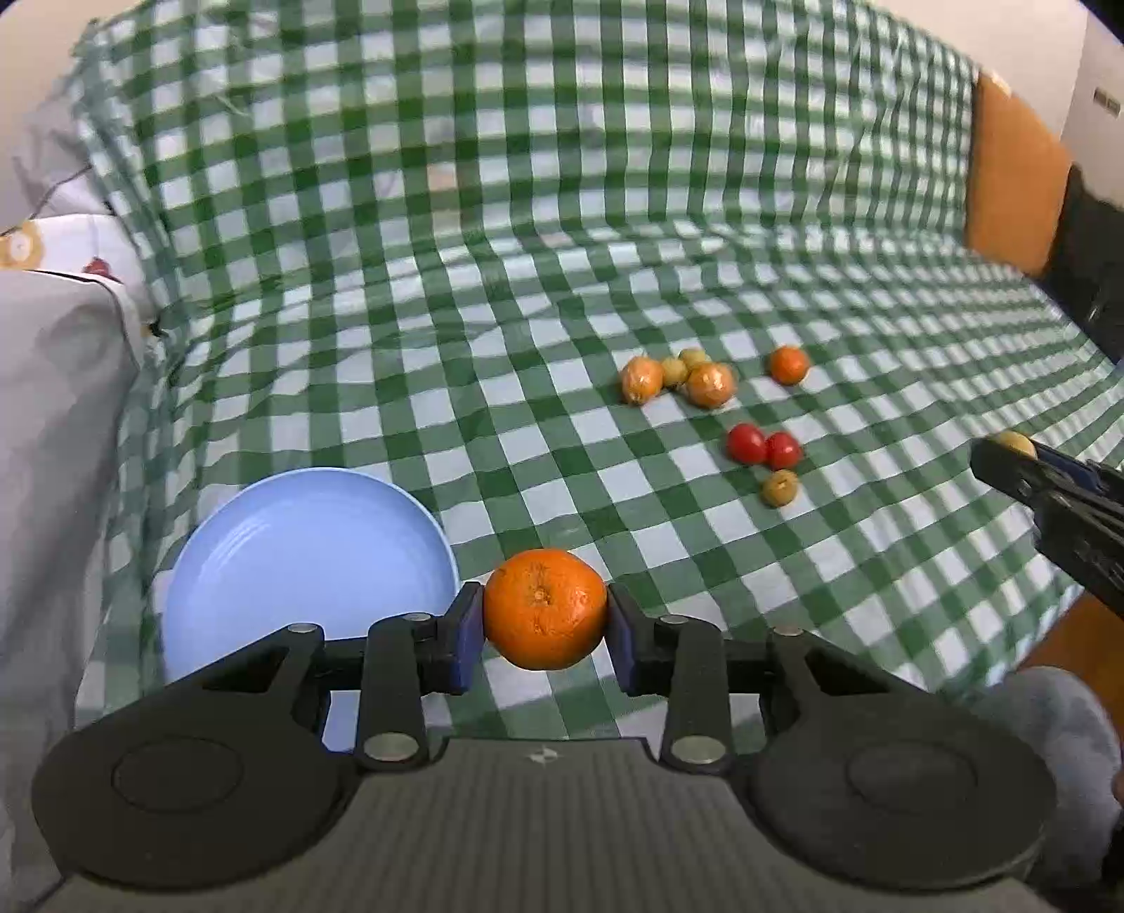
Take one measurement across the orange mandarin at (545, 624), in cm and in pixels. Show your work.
True size ≈ 3.3 cm
Edges: (545, 548), (545, 671)
Size in the image = 671 - 548 = 123 px
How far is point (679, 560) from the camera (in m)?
0.333
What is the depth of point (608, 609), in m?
0.131
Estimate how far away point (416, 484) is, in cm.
36.7
